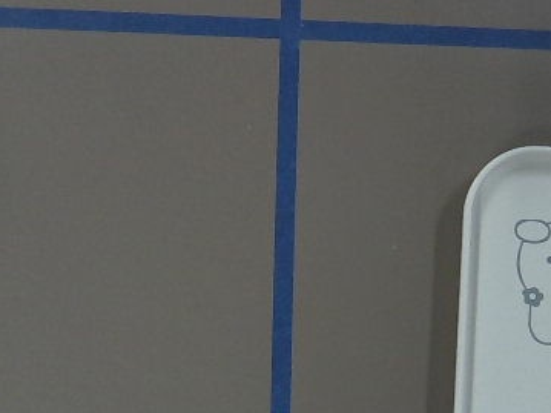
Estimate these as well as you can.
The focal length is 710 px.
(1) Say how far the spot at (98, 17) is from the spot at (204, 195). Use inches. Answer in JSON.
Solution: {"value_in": 4.0}
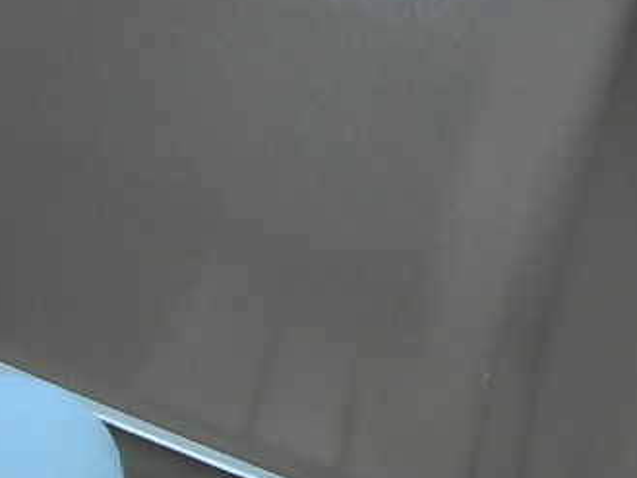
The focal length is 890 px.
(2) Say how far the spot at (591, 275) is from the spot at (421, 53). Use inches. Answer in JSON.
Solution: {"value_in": 4.0}
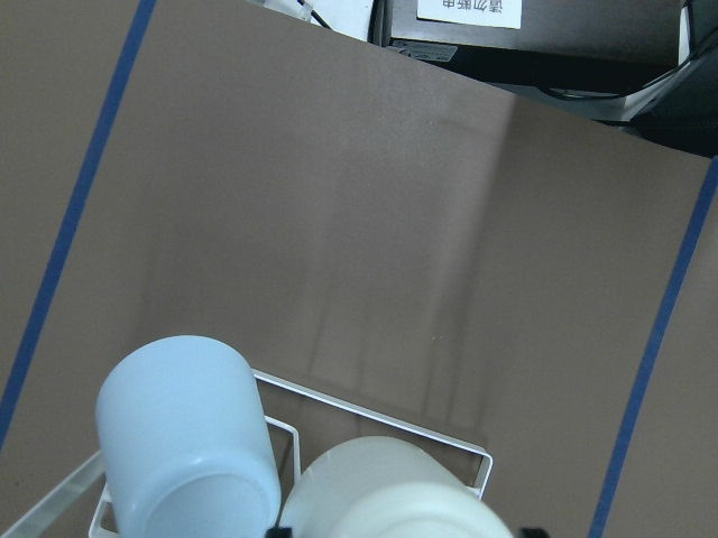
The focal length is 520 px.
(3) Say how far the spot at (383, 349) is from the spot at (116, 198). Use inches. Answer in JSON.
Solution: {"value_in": 7.9}
